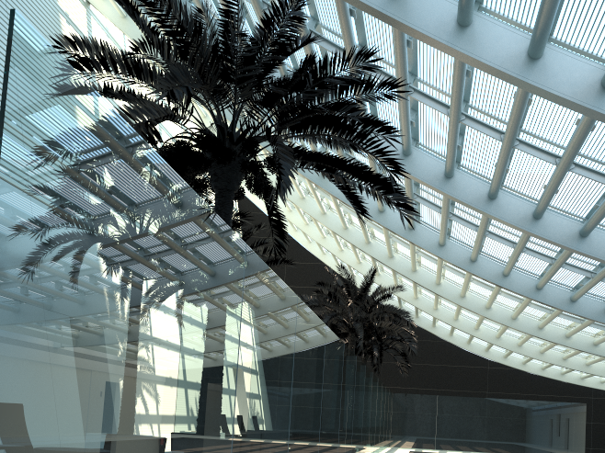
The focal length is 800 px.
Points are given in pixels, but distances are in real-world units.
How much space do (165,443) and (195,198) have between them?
1.64 meters

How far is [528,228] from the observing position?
15547 mm

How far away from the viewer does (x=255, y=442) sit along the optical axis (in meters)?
7.47

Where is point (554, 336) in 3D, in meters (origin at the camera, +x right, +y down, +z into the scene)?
(8.60, 3.72, 26.65)

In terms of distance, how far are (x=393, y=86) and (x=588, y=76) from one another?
7.93 feet

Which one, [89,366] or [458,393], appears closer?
[89,366]

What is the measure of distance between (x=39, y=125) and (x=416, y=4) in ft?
25.5

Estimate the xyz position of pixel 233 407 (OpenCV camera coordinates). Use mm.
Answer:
(-584, 1508, 6598)

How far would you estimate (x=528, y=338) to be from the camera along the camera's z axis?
2983cm

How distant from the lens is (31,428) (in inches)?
129

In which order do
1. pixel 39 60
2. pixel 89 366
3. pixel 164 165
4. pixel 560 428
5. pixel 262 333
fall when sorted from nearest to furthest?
1. pixel 39 60
2. pixel 89 366
3. pixel 164 165
4. pixel 262 333
5. pixel 560 428

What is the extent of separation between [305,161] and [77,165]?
7068 millimetres

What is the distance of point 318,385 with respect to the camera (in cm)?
1175

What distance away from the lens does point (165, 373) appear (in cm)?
490

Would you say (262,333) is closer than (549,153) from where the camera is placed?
Yes

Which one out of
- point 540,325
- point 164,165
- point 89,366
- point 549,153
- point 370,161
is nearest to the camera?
point 89,366

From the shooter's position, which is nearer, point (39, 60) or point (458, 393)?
point (39, 60)

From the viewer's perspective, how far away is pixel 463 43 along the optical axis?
10.2 m

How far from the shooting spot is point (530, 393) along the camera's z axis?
38336mm

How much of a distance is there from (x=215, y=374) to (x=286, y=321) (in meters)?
2.97

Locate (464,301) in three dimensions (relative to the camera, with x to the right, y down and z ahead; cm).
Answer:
(561, 259, 2741)

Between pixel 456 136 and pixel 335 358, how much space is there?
4320 millimetres

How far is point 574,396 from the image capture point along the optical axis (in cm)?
3798
